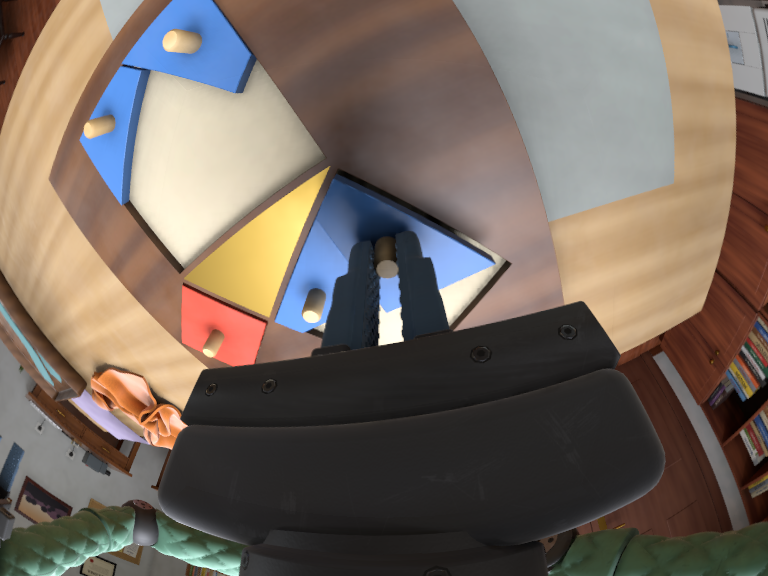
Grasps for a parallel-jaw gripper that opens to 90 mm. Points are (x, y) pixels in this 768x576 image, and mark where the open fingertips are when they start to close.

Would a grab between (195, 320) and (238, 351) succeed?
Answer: Yes

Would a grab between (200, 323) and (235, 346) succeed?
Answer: Yes

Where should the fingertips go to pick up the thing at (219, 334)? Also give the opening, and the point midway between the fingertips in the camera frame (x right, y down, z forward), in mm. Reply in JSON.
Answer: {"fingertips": [[197, 337], [238, 334]], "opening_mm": 47, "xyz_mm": [-143, 41, 220]}

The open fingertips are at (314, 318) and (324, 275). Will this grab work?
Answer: Yes

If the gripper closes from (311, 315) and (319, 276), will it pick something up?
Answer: Yes

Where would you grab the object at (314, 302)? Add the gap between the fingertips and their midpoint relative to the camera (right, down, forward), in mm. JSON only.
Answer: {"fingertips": [[288, 285], [345, 307]], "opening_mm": 42, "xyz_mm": [-45, 6, 194]}

